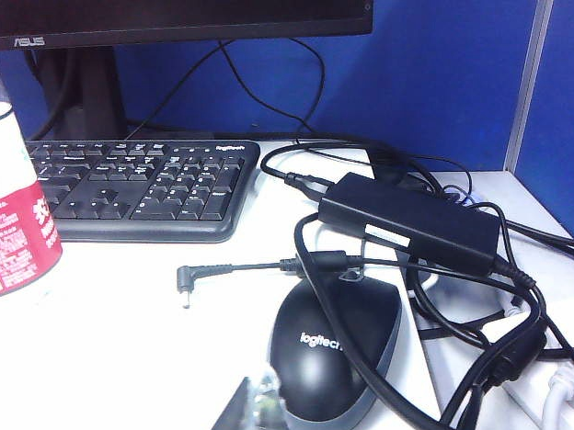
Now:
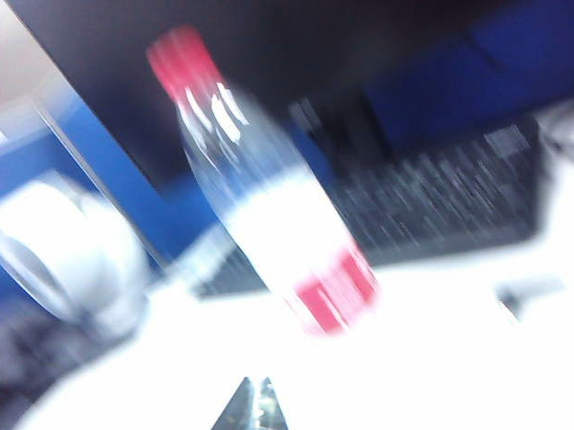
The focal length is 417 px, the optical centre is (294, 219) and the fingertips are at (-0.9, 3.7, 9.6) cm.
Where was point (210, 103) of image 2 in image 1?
out of view
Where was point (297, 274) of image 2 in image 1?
out of view
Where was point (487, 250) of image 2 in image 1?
[187, 244]
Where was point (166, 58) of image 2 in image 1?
out of view
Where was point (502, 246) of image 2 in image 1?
[201, 244]
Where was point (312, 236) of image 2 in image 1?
out of view
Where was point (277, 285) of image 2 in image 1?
out of view
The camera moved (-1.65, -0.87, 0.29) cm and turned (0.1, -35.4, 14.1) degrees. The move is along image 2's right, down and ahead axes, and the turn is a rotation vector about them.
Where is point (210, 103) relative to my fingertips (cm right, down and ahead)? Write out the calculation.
In image 1: out of view, so can't triangulate
Estimated depth ≈ 16.7 cm
Right of the camera = (x - centre x) × depth / focal length = (210 - 294) × 16.7 / 417 = -3.4 cm
Down from the camera = (y - centre y) × depth / focal length = (103 - 219) × 16.7 / 417 = -4.6 cm
From the fingertips = (right, down, depth) - fingertips = (-3.4, -4.6, 16.7) - (-0.9, 3.7, 9.6) = (-2.5, -8.3, 7.1) cm
If I closed now, would that point be between the fingertips? no
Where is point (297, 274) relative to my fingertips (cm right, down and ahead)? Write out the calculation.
In image 1: out of view, so can't triangulate
Estimated depth ≈ 18.4 cm
Right of the camera = (x - centre x) × depth / focal length = (297 - 294) × 18.4 / 417 = 0.1 cm
Down from the camera = (y - centre y) × depth / focal length = (274 - 219) × 18.4 / 417 = 2.4 cm
From the fingertips = (right, down, depth) - fingertips = (0.1, 2.4, 18.4) - (-0.9, 3.7, 9.6) = (1.0, -1.3, 8.8) cm
If I closed now, would that point be between the fingertips? no
